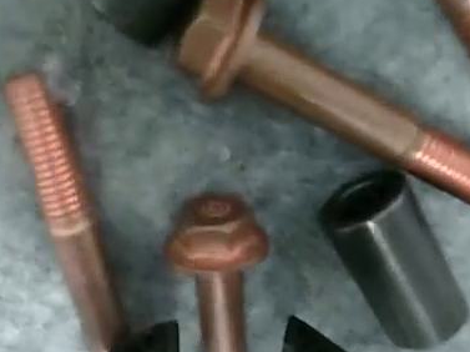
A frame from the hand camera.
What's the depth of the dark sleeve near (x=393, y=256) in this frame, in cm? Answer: 10.1 centimetres
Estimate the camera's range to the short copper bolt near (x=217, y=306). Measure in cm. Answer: 11.5 centimetres
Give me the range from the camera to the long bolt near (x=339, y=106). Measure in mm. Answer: 93 millimetres
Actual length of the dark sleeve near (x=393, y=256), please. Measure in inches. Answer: 1.4 inches
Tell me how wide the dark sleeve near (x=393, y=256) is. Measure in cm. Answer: 1.6 centimetres
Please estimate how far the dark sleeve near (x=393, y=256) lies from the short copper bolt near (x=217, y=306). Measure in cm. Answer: 3.5 centimetres
